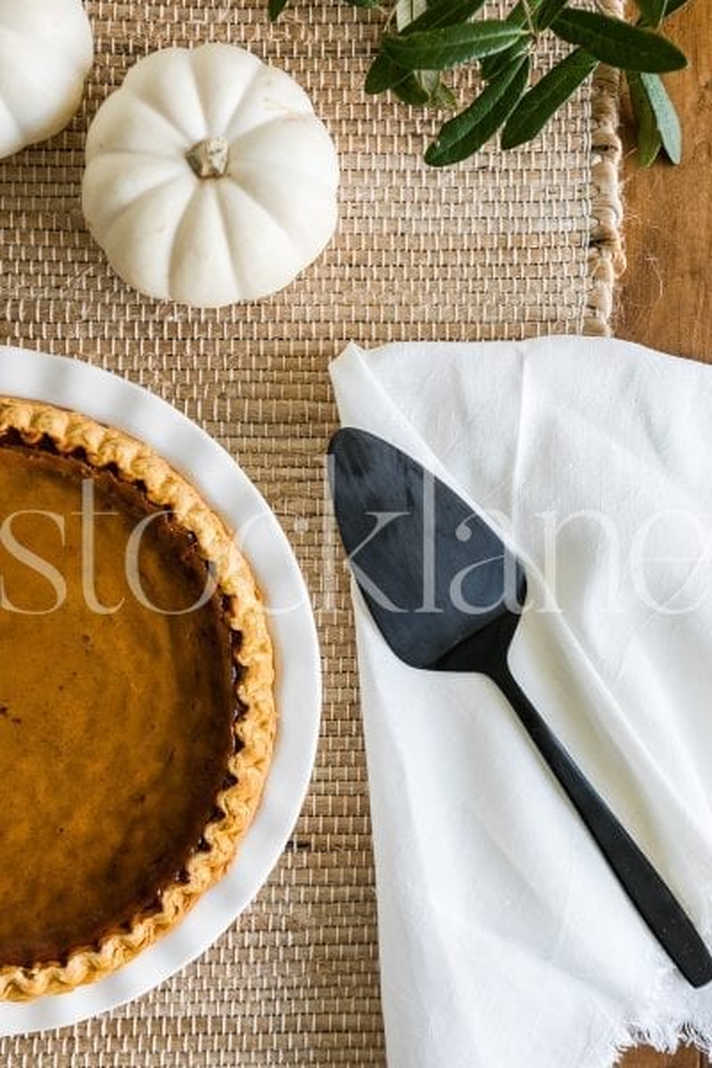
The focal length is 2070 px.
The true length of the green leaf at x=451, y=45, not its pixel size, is 5.1 centimetres.
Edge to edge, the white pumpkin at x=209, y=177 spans 9.9 centimetres.
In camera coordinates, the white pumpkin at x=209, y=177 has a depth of 77.8 centimetres.
